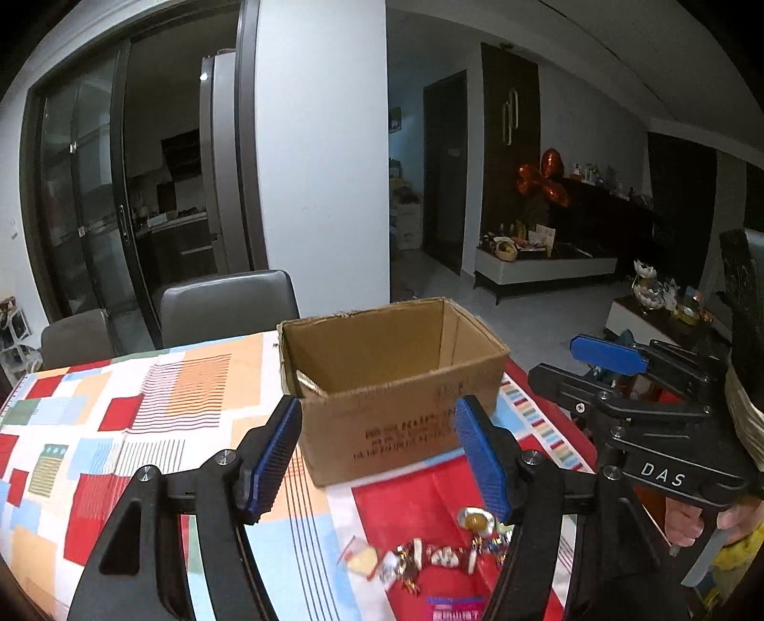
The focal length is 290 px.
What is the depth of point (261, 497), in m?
0.069
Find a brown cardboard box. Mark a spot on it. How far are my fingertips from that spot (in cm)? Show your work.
Where the fingertips would meet: at (378, 401), depth ≈ 13.1 cm
Brown cardboard box: at (391, 369), depth ≈ 43.2 cm
Forward = object depth - fingertip depth = 43.2 - 13.1 = 30.1 cm
Right of the fingertips ≈ 1.9 cm
Down from the fingertips ≈ 3.2 cm
Distance = sqrt(forward^2 + right^2 + down^2) = sqrt(30.1^2 + 1.9^2 + 3.2^2) = 30.3 cm
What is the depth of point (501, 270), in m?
2.135
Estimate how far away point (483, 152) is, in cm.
202.6
